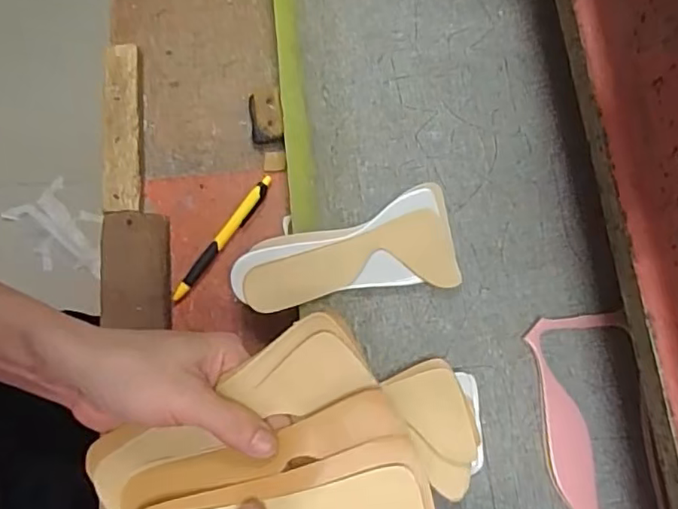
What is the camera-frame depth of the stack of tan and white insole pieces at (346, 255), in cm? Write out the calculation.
Opposite edges: (229, 280), (452, 234)
True size parallel to the image plane ≈ 19.0 cm
Apparent size = √((452 − 229)² + (280 − 234)²) = 228 px
Focal length ≈ 580 px
Depth = focal length × true size ÷ apparent size = 580 × 19.0 ÷ 228 = 48.3 cm
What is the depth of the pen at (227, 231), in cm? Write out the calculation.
Opposite edges: (271, 176), (172, 303)
True size parallel to the image plane ≈ 14.2 cm
Apparent size = √((271 − 172)² + (303 − 176)²) = 161 px
Depth = focal length × true size ÷ apparent size = 580 × 14.2 ÷ 161 = 51.2 cm
